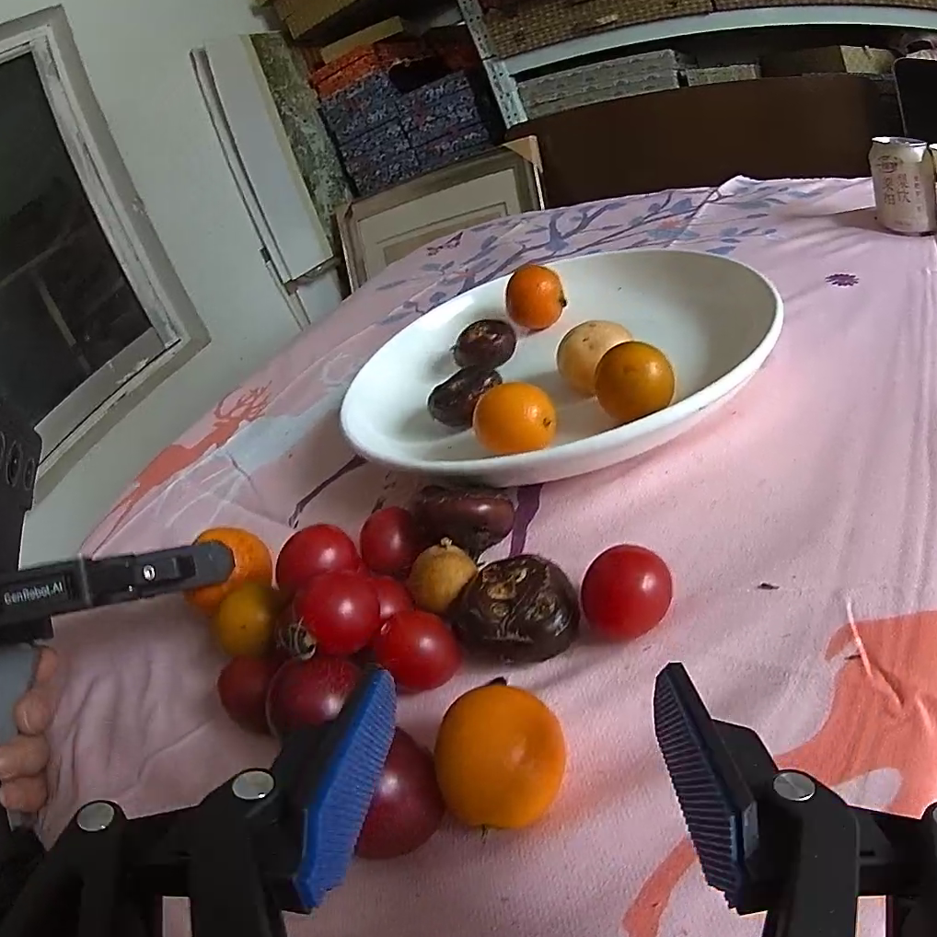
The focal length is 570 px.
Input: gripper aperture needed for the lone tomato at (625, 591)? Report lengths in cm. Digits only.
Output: 3.0
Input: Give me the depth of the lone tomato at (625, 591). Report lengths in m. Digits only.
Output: 0.174
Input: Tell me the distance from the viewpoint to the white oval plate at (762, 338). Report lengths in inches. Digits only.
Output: 9.4
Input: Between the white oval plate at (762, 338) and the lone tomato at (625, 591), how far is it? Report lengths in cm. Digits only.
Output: 15.1
